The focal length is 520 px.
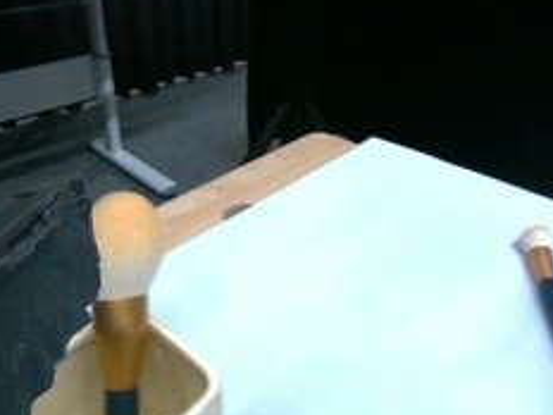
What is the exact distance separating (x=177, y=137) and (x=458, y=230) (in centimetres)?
171.3

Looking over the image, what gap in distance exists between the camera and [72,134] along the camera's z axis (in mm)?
2102

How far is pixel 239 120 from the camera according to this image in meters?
2.269

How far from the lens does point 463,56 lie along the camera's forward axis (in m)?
1.059

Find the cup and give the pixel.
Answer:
(148,406)

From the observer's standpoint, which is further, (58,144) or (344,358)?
(58,144)

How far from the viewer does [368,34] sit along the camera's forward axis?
4.122 feet

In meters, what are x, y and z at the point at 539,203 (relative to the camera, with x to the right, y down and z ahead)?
(0.307, -0.004, 0.589)

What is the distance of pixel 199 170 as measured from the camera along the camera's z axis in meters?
1.896

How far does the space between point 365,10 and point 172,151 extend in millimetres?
1021

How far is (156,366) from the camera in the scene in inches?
11.30

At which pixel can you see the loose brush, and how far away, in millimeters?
(549, 292), 446 millimeters

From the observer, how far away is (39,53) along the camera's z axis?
1862mm

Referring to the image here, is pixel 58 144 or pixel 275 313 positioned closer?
pixel 275 313

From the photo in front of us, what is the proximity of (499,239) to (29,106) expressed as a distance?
156.0 centimetres

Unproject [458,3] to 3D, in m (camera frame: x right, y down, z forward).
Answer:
(0.380, -0.425, 1.038)

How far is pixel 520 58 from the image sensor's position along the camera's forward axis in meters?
0.962

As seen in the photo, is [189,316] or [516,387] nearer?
[516,387]

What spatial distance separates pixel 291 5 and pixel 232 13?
4.343 feet
